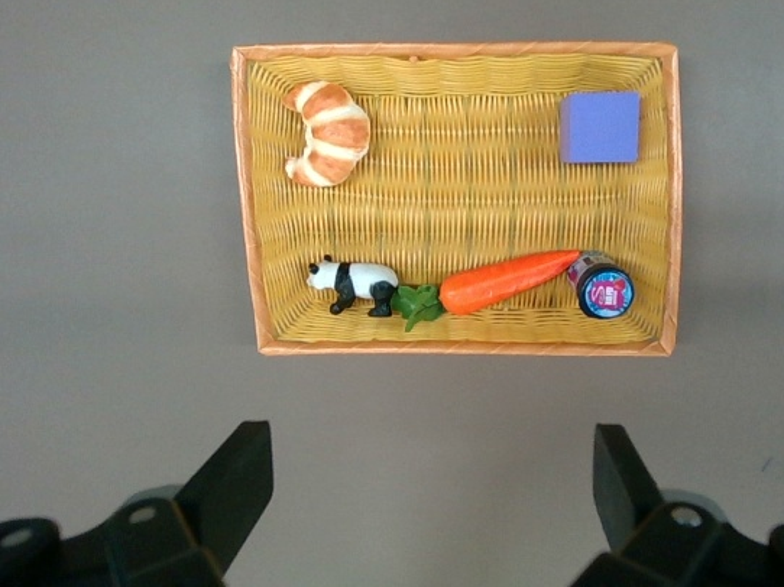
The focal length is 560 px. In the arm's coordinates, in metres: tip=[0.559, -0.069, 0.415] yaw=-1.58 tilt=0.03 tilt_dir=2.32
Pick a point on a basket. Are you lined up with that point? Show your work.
Basket: pixel (460, 185)
Spot straight below the gripper: (466, 263)
Gap right in the image ≈ -0.004 m
Gap up in the image ≈ 0.079 m
Image right, in the arm's axes = (cos(yaw), sin(yaw)) = (cos(-1.58), sin(-1.58)) = (-0.009, -1.000)
Image up, in the arm's axes = (-sin(yaw), cos(yaw)) = (1.000, -0.009)
Move = gap right × image right + gap up × image up = -0.004 × (-0.009, -1.000) + 0.079 × (1.000, -0.009) = (0.079, 0.003) m
Goal = tip + move = (0.559, -0.069) + (0.079, 0.003) = (0.638, -0.066) m
Length of the move = √(0.079² + 0.003²) = 0.079 m
Lined up (within 0.02 m)? 0.079 ≥ 0.02, so no
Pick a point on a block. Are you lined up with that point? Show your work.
Block: pixel (599, 123)
Spot straight below the gripper: (466, 263)
Gap right in the image ≈ 0.121 m
Gap up in the image ≈ 0.131 m
Image right, in the arm's axes = (cos(yaw), sin(yaw)) = (cos(-1.58), sin(-1.58)) = (-0.009, -1.000)
Image up, in the arm's axes = (-sin(yaw), cos(yaw)) = (1.000, -0.009)
Move = gap right × image right + gap up × image up = 0.121 × (-0.009, -1.000) + 0.131 × (1.000, -0.009) = (0.130, -0.122) m
Goal = tip + move = (0.559, -0.069) + (0.130, -0.122) = (0.689, -0.191) m
Length of the move = √(0.130² + (-0.122)²) = 0.178 m
Lined up (within 0.02 m)? 0.178 ≥ 0.02, so no
